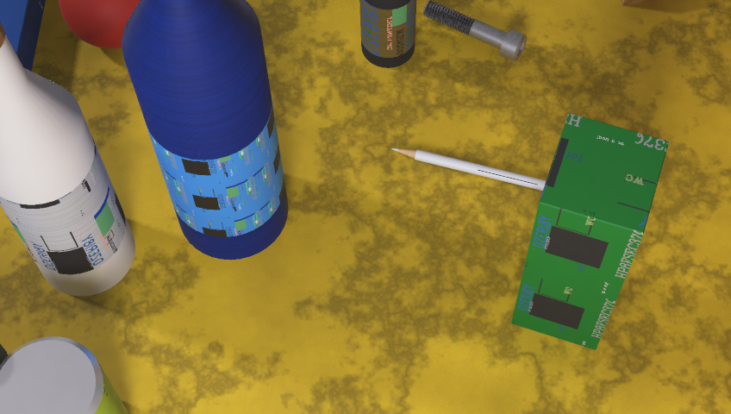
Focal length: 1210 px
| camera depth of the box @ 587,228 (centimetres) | 75 |
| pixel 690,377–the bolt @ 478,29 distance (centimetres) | 34 |
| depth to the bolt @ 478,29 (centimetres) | 102 |
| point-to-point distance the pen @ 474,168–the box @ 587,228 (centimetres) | 23 |
